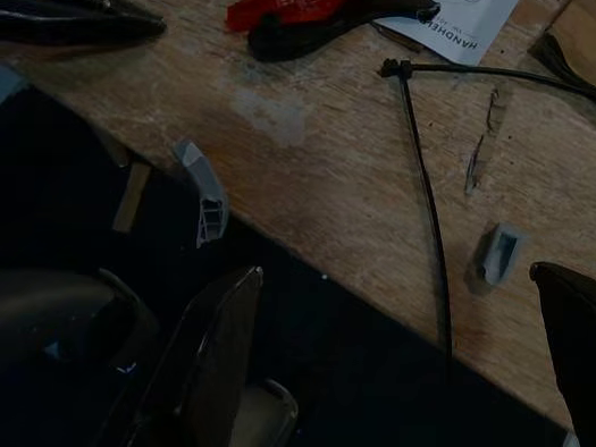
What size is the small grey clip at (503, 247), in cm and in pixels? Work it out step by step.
Real span ~ 1.9 cm
Opposite edges: (488, 282), (513, 227)
Span in pixels = sqrt((513 - 488)**2 + (282 - 227)**2) = 60 px
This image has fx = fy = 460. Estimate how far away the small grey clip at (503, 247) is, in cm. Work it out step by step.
Distance from the camera = focal length * real span / span in pixels = 460 * 1.9 / 60 = 14.6 cm
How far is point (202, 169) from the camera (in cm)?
15.3
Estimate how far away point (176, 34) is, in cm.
17.2
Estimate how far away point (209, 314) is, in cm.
8.0
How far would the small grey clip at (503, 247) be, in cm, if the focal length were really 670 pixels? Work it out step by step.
Distance from the camera = focal length * real span / span in pixels = 670 * 1.9 / 60 = 21.2 cm
